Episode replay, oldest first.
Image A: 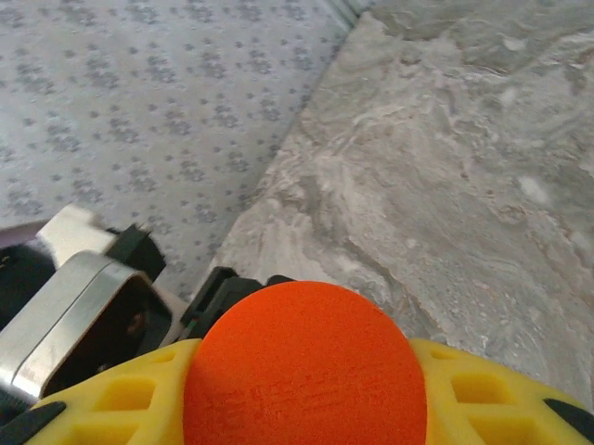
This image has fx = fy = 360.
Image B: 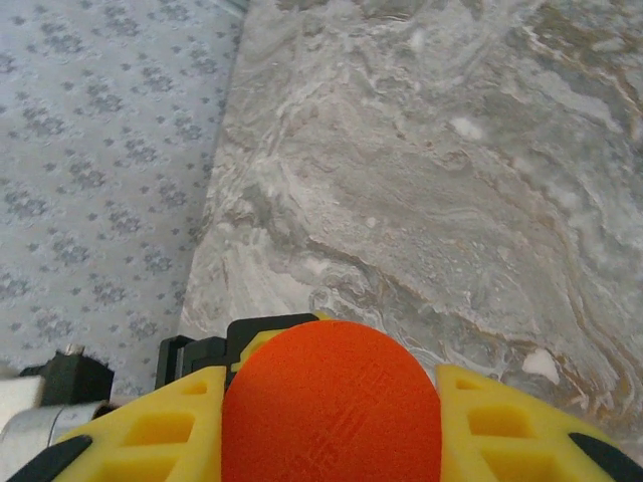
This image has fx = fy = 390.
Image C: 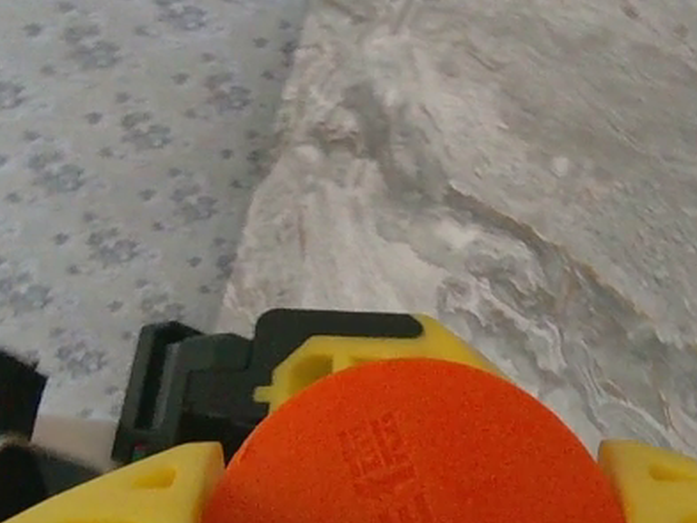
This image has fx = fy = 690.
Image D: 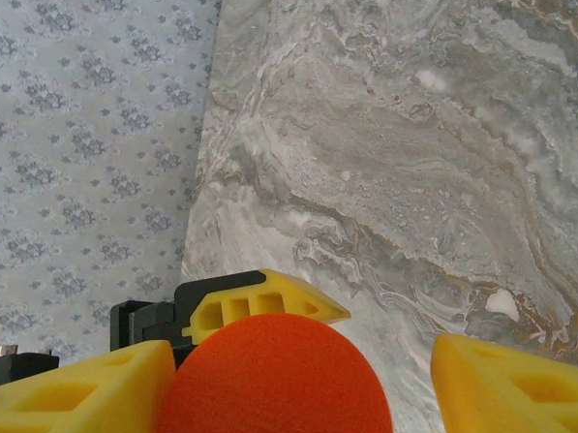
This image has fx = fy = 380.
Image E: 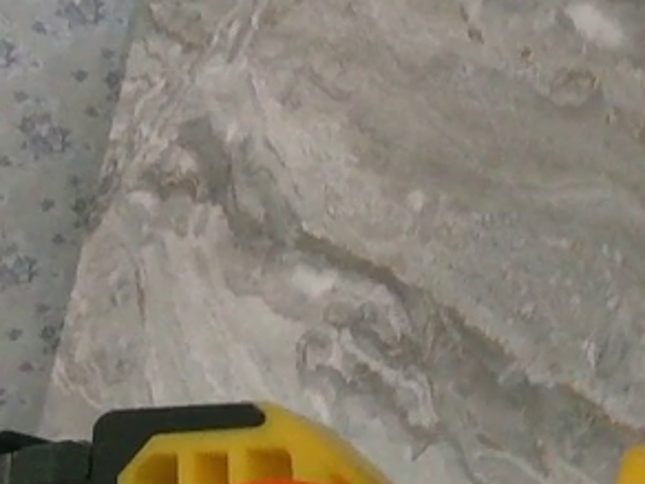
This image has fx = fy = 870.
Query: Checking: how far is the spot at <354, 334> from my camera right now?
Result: 17.0 inches
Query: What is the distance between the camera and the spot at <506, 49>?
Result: 15.1 inches
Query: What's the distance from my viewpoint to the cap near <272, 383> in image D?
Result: 3.1 inches
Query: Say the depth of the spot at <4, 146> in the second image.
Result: 20.1 inches
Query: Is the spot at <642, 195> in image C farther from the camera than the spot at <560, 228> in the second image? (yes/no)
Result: yes
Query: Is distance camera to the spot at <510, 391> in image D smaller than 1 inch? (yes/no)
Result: no
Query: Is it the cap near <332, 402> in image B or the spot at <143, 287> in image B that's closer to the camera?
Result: the cap near <332, 402> in image B
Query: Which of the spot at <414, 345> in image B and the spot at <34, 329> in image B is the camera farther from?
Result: the spot at <34, 329> in image B
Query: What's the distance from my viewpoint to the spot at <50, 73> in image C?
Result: 24.0 inches
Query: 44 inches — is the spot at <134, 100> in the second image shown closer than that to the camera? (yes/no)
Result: yes
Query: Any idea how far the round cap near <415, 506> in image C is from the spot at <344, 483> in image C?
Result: 0.3 inches
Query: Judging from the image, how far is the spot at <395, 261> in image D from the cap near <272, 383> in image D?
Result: 10.0 inches
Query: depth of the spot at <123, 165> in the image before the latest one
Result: 25.5 inches
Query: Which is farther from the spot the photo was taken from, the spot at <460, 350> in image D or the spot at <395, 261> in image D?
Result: the spot at <395, 261> in image D
